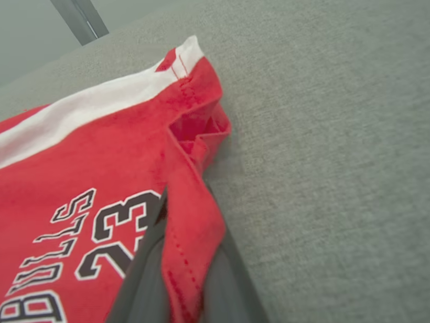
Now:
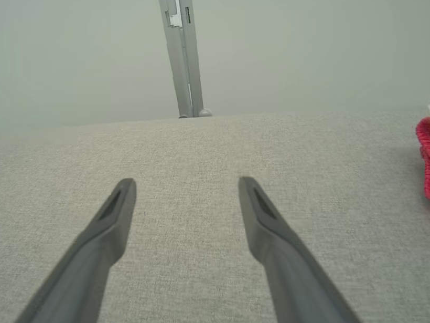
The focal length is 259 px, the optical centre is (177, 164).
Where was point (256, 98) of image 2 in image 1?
[165, 3]
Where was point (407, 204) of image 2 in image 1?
[318, 58]
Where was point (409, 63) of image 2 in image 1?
out of view
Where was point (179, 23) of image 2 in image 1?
out of view
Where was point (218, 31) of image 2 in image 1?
out of view
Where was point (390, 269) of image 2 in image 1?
[296, 165]
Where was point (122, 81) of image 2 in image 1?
[5, 38]
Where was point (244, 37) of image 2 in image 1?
out of view
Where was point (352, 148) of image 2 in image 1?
[247, 12]
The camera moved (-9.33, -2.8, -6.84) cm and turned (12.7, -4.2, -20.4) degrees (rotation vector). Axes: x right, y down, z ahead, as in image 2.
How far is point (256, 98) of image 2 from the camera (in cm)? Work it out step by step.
Match in image 1: (165, 3)
Lens distortion: small
Without the rotation = (165, 3) rotated by (-12.7, 4.2, 20.4) degrees = (226, 81)
Disparity in x = 226 - 256 = -30 px
Pixels from centre = 226 - 177 = 49 px
Depth = (focal length × move right - pixels from centre × move ahead) / disparity = (259 × (-9.33) - 49 × (-6.84)) / (-30) = (-2416.47 - (-335.16)) / (-30) = -2081.31 / (-30) = 69.4 cm
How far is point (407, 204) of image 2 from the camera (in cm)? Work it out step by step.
Match in image 1: (318, 58)
Lens distortion: too large to triangulate
Estimated depth ≈ 21.2 cm
